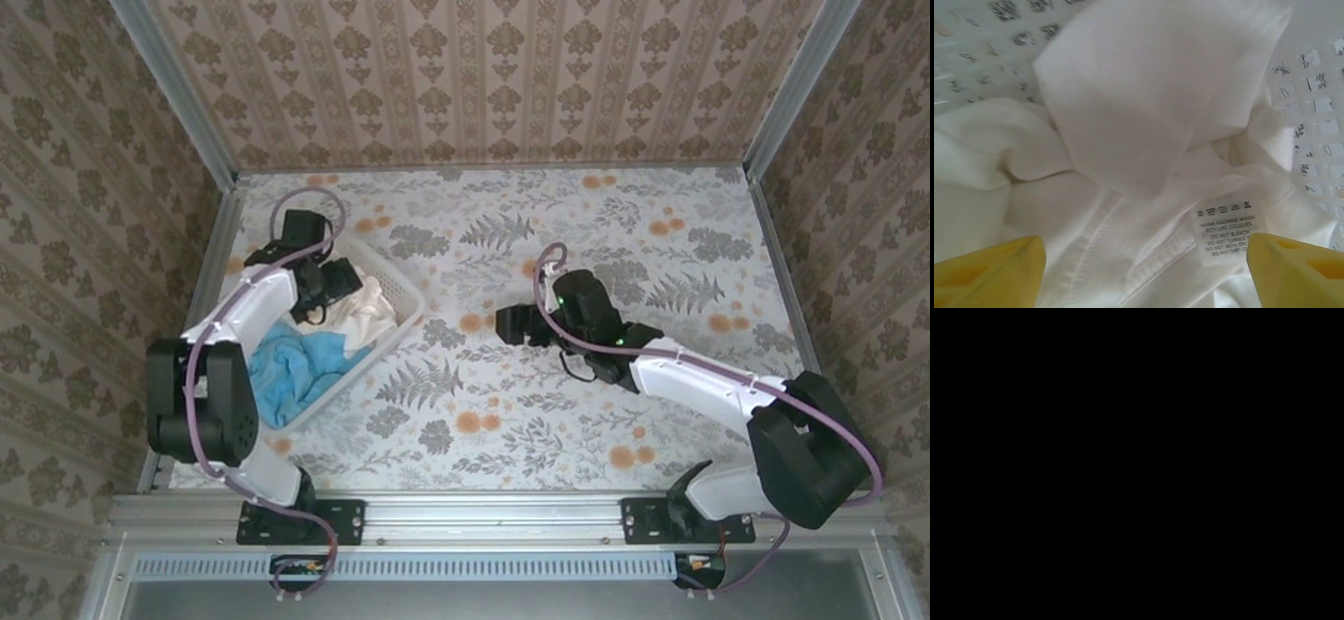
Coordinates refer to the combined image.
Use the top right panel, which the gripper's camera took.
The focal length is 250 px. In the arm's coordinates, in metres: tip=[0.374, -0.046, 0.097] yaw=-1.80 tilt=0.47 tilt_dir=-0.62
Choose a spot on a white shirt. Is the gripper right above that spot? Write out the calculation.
White shirt: at (1152, 109)
Going straight down, the gripper lands at: (1138, 231)
Offset right in the image ≈ 0.003 m
Offset up in the image ≈ 0.051 m
Image right, in the arm's axes = (cos(yaw), sin(yaw)) = (cos(-1.80), sin(-1.80)) = (-0.227, -0.974)
Image up, in the arm's axes = (-sin(yaw), cos(yaw)) = (0.974, -0.227)
Move = offset right × image right + offset up × image up = 0.003 × (-0.227, -0.974) + 0.051 × (0.974, -0.227) = (0.049, -0.014) m
Target = tip + move = (0.374, -0.046) + (0.049, -0.014) = (0.423, -0.060) m
Distance to move = √(0.049² + (-0.014)²) = 0.051 m
Lined up (within 0.02 m)? 0.051 ≥ 0.02, so no
